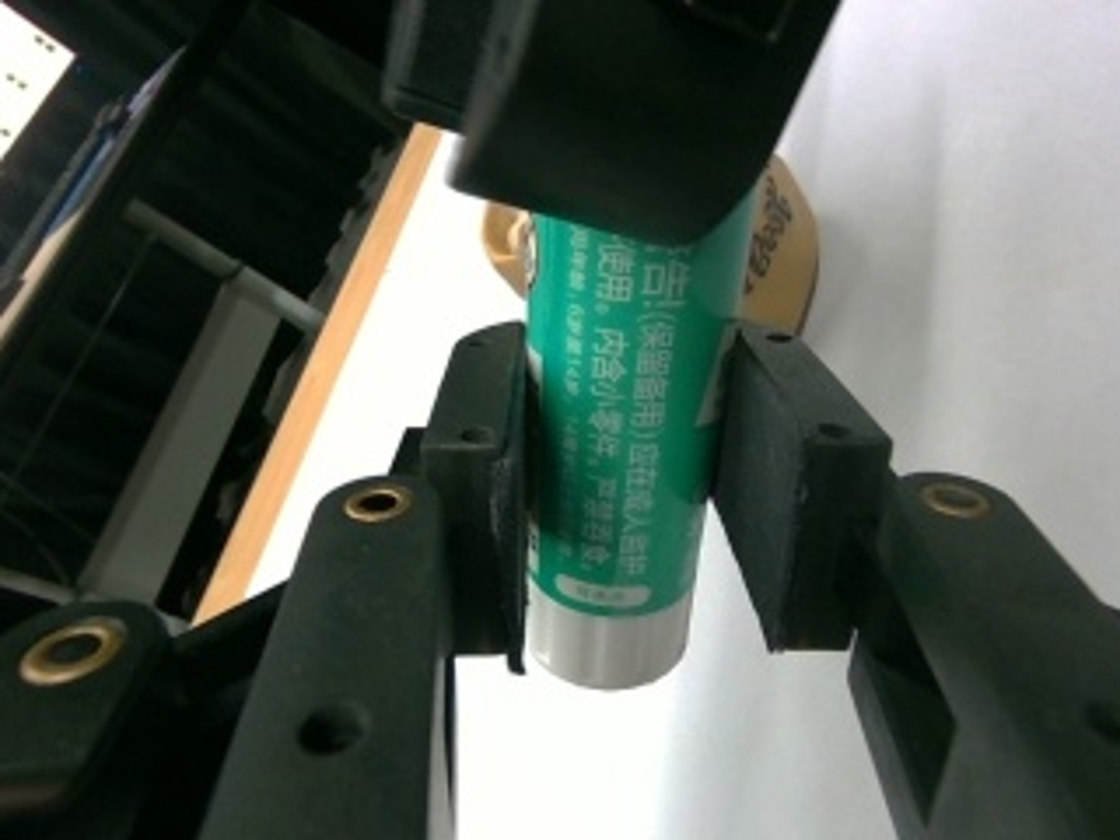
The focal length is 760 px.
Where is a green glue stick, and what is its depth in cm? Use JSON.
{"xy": [631, 309], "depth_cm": 8.7}
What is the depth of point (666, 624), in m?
0.11
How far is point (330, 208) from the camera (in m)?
2.46
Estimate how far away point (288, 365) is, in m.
2.25
